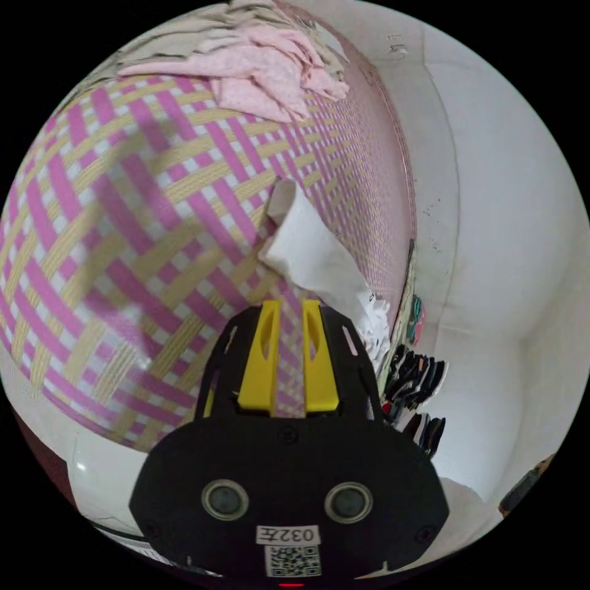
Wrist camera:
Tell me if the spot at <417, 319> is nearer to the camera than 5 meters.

Yes.

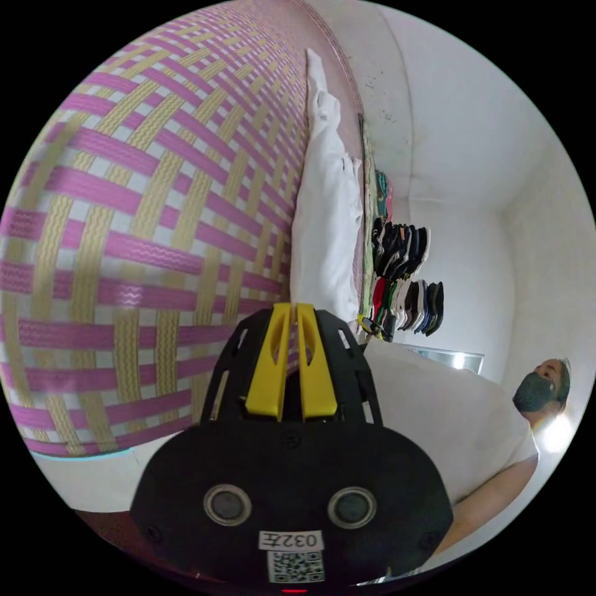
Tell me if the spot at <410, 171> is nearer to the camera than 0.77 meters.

No.

